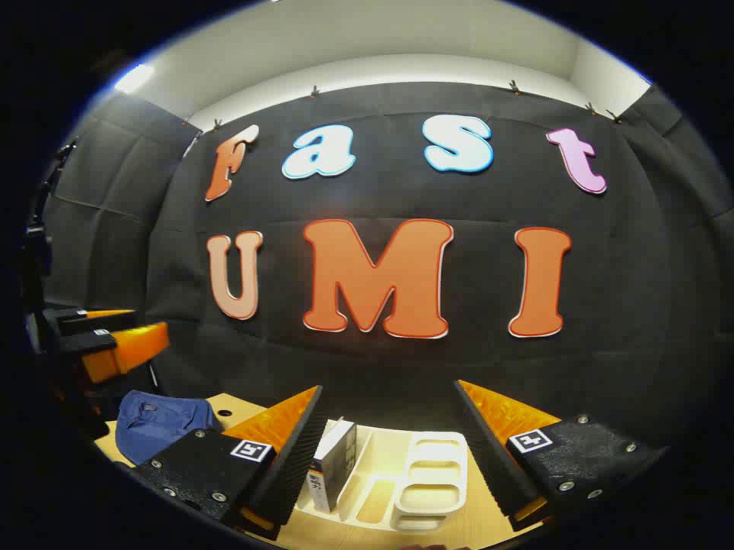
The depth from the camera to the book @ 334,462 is 0.27 m.
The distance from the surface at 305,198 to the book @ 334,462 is 0.68 m.
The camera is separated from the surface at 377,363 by 0.58 m.
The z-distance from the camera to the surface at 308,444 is 0.09 m.
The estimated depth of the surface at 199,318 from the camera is 0.76 m.
